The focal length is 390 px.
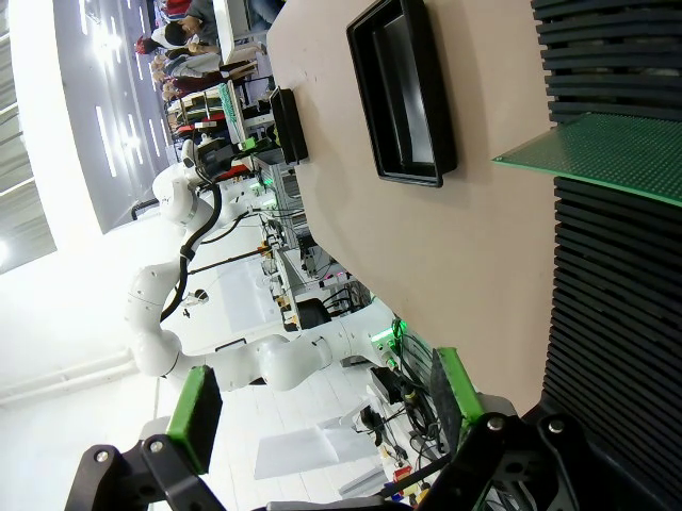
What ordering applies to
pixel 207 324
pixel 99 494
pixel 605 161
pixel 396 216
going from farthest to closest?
pixel 207 324 > pixel 396 216 > pixel 605 161 > pixel 99 494

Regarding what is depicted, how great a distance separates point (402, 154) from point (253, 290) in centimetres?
239.7

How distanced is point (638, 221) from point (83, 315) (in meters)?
4.813

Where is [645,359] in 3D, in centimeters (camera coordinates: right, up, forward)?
(17.9, -5.6, 17.4)

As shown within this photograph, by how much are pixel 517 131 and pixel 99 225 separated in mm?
4322

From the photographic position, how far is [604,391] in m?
0.210

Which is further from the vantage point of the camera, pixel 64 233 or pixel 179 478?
pixel 64 233

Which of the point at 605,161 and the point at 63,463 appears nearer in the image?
the point at 605,161

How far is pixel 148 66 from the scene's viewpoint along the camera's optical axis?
22.261 feet

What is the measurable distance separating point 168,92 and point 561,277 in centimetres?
573.0

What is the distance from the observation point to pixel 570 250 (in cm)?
22.0

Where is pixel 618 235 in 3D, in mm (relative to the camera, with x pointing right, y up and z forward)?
(154, 16, 177)

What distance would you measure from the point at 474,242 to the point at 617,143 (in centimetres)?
23.6

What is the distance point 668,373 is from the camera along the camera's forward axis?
15.7 cm

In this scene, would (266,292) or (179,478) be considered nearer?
(179,478)

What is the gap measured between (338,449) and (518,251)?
101.5cm

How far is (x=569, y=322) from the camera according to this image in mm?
234

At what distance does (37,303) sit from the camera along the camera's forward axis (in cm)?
345.6

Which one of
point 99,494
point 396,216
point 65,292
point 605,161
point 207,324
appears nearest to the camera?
point 99,494

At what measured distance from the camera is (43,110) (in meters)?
2.882

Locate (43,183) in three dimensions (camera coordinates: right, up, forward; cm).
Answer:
(-313.7, 84.5, 313.1)

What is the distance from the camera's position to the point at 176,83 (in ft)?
14.604

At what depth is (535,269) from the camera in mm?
285
